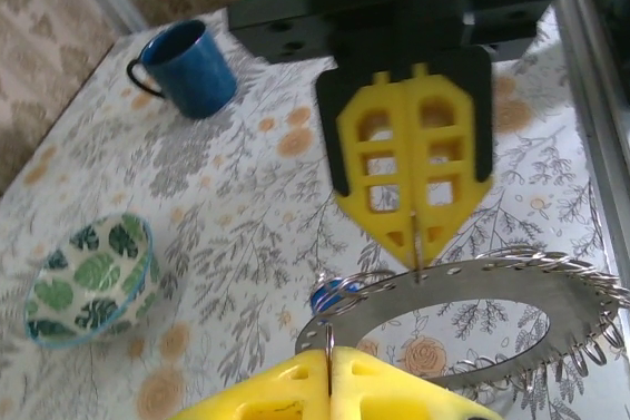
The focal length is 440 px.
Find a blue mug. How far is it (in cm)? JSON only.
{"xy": [181, 57], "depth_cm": 46.7}
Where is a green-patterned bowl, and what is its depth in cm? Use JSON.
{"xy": [95, 285], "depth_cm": 40.0}
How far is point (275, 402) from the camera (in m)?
0.072
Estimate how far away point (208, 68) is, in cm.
49.6
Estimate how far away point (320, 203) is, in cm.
38.6
